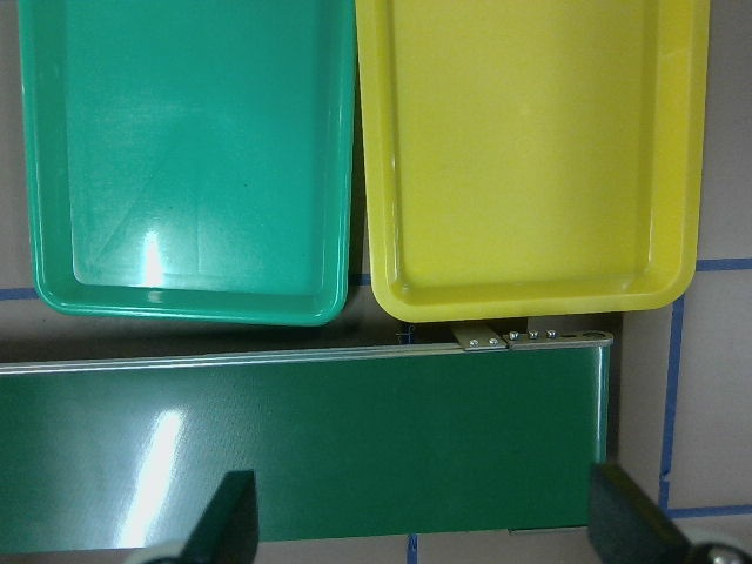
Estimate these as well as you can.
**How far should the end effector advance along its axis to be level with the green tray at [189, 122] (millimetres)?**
297 mm

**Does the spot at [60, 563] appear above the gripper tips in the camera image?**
No

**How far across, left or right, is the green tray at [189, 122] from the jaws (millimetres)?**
Left 164 mm

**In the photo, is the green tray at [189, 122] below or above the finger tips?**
Above

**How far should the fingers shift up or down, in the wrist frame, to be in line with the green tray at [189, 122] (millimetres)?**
Up 154 mm

